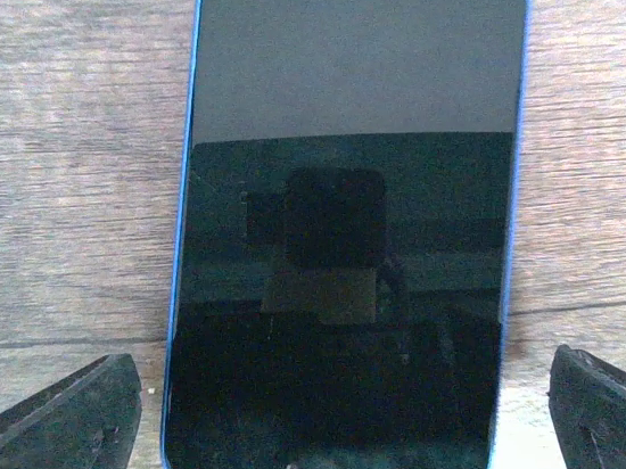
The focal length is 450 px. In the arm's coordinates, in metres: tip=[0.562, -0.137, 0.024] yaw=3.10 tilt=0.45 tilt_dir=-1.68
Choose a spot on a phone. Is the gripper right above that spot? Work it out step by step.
Phone: pixel (340, 272)
Spot straight below the gripper: (344, 379)
Offset right in the picture ≈ -0.001 m
Offset up in the picture ≈ 0.023 m
Picture right, in the arm's axes = (cos(yaw), sin(yaw)) = (cos(3.10), sin(3.10)) = (-0.999, 0.042)
Picture up, in the arm's axes = (-sin(yaw), cos(yaw)) = (-0.042, -0.999)
Move = offset right · picture right + offset up · picture up = -0.001 · (-0.999, 0.042) + 0.023 · (-0.042, -0.999) = (0.000, -0.023) m
New position = tip + move = (0.562, -0.137) + (0.000, -0.023) = (0.562, -0.160) m
Length of the move = √(0.000² + (-0.023)²) = 0.023 m
Lined up (within 0.02 m)? 0.023 ≥ 0.02, so no
